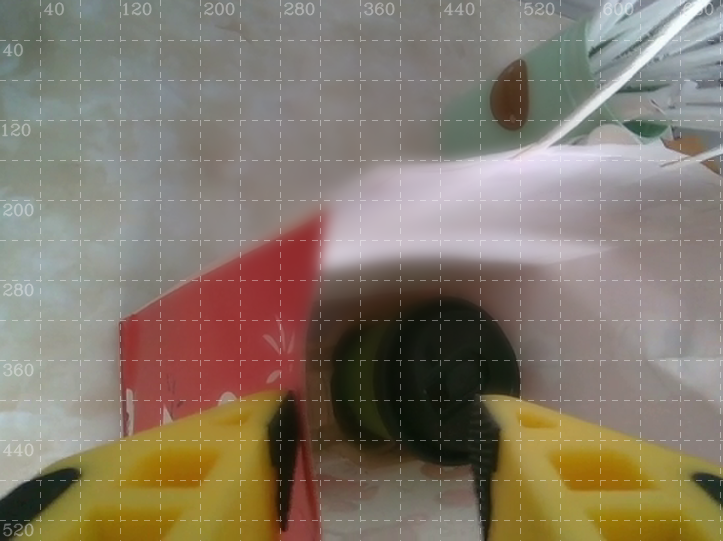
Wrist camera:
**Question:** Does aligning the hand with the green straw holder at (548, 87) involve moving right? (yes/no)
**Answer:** Yes.

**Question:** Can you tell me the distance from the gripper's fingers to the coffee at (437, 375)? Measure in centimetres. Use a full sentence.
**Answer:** Right now, the coffee at (437, 375) is 17.4 centimetres from the gripper tips.

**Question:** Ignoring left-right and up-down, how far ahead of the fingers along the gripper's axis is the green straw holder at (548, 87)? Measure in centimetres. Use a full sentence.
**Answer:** In the gripper's forward direction, the gap from the tips to the green straw holder at (548, 87) measures 30.6 centimetres.

